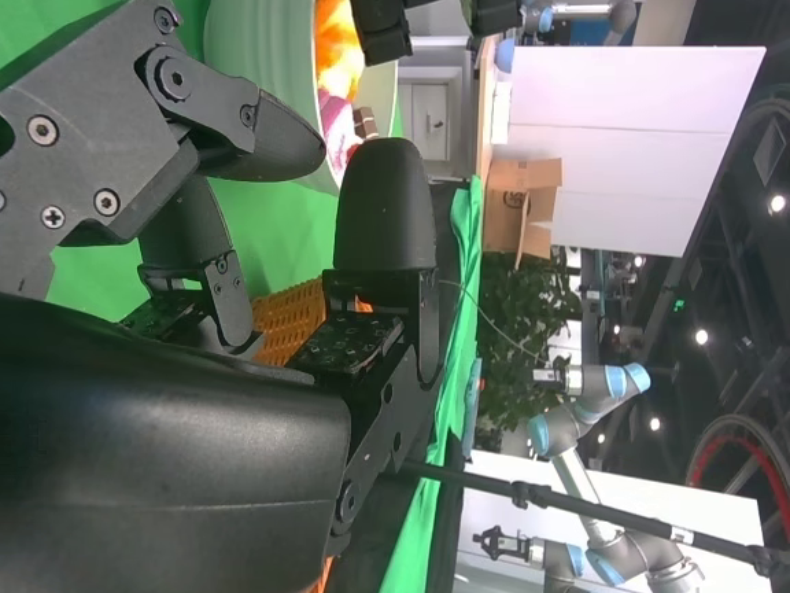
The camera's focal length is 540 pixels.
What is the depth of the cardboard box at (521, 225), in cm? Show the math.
Physical span ≈ 51.9 cm
Opposite edges: (519, 264), (525, 161)
Apparent span = √((525 - 519)² + (264 - 161)²) = 103 px
Distance from the camera = focal length × physical span / apparent span = 540 × 51.9 / 103 = 272.1 cm
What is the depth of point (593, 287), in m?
5.873
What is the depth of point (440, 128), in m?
2.459
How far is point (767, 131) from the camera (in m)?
4.728
